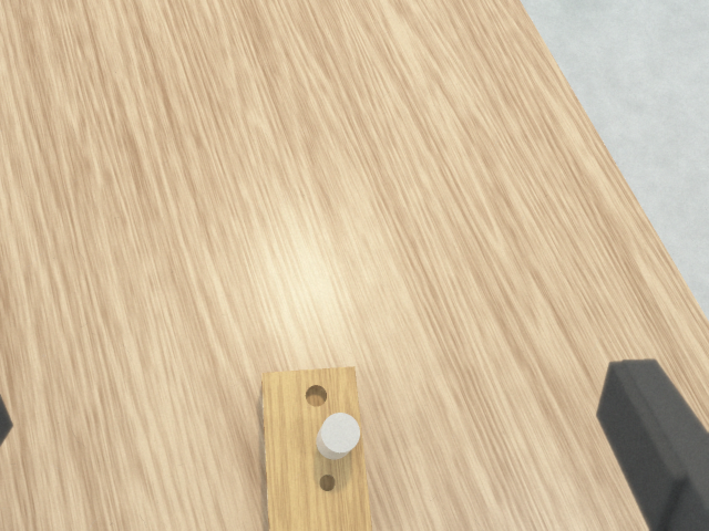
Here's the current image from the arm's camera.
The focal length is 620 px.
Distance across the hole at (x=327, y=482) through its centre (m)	0.010
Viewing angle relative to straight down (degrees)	25
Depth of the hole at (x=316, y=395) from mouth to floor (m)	0.010
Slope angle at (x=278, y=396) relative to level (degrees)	0
